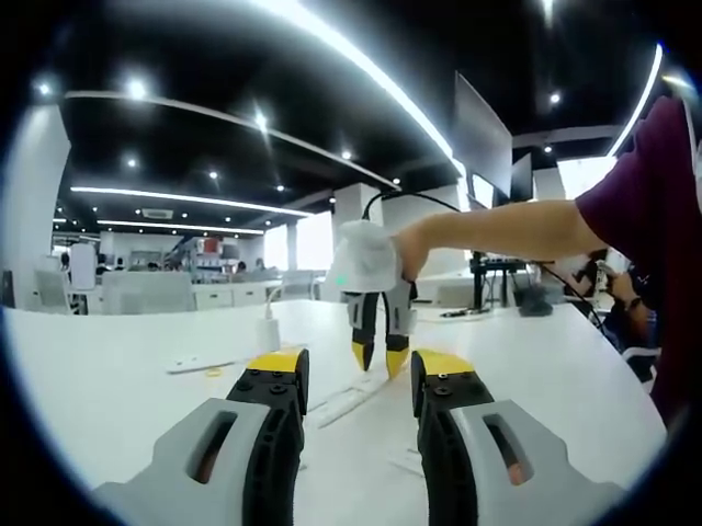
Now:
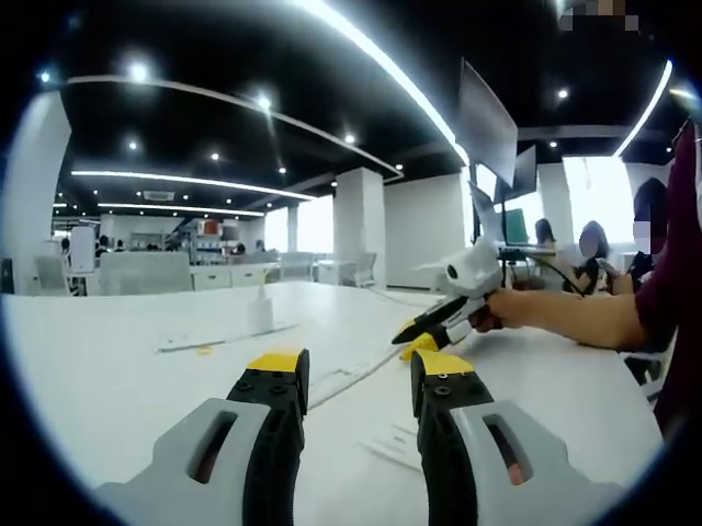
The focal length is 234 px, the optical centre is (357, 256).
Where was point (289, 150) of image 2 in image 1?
[286, 167]
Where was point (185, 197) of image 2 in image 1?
[184, 215]
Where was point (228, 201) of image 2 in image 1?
[227, 219]
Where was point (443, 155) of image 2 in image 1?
[440, 167]
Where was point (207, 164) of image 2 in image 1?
[206, 182]
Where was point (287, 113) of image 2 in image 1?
[284, 130]
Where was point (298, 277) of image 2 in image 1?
[300, 295]
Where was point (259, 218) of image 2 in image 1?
[258, 236]
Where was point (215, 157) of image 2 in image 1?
[213, 175]
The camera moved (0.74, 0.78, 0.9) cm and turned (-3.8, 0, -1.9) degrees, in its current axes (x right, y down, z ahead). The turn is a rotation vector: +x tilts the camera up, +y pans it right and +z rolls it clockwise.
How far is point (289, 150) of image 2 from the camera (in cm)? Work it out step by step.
Same point in image 1: (286, 167)
Lens distortion: too large to triangulate
Depth by eye ≈ 374.3 cm
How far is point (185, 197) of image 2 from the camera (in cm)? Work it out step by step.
Same point in image 1: (184, 215)
Lens distortion: too large to triangulate
Depth by eye ≈ 495.2 cm
